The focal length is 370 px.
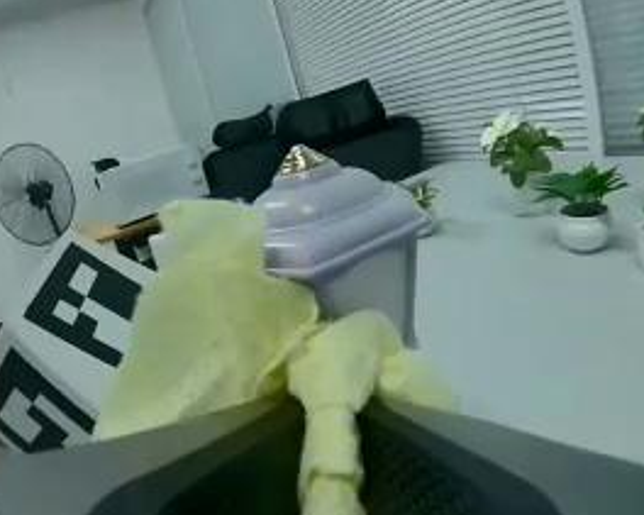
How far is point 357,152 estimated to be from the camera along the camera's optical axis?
1070 millimetres

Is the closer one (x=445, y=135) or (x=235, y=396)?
(x=235, y=396)

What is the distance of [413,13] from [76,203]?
323.0cm

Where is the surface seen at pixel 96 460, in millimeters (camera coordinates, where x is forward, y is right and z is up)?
(63, -44, -41)

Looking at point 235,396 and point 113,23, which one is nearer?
point 235,396

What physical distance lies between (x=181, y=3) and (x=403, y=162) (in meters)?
2.221

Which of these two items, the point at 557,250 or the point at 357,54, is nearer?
the point at 557,250

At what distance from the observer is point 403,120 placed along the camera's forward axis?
3.340 ft

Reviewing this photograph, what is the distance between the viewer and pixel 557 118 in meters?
0.726

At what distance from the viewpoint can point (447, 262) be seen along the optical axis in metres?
0.447

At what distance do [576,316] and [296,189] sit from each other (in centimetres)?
28.9

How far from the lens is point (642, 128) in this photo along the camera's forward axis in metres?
0.360

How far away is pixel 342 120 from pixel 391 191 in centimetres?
106.4

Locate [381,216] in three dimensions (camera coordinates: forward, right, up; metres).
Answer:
(0.114, 0.019, 0.013)

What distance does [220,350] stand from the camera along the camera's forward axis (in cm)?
10.8

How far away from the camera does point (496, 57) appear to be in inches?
30.48

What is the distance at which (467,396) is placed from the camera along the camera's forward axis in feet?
0.817

